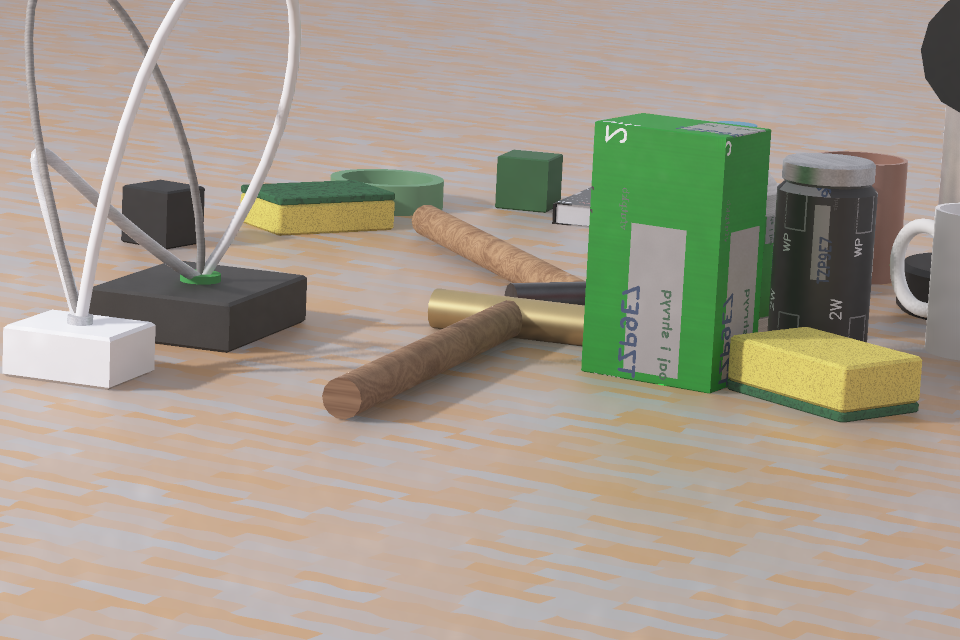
<question>Can you tell me whether the sponge near (824, 374) or the cube near (161, 212) is closer to the camera? Use a full sentence.</question>
<answer>Of the sponge near (824, 374) and the cube near (161, 212), the camera is closer to the sponge.</answer>
<question>Am I right that the jar near (824, 244) is wider than 0.2 m? Yes or no?</question>
<answer>no</answer>
<question>What's the physical length of the jar near (824, 244)? Use a full sentence.</question>
<answer>In real life, the jar near (824, 244) is about 0.11 m long.</answer>
<question>distance the cube near (161, 212) and the sponge near (824, 374)
Use a full sentence.</question>
<answer>The straight-line distance between the cube near (161, 212) and the sponge near (824, 374) is 0.65 m.</answer>
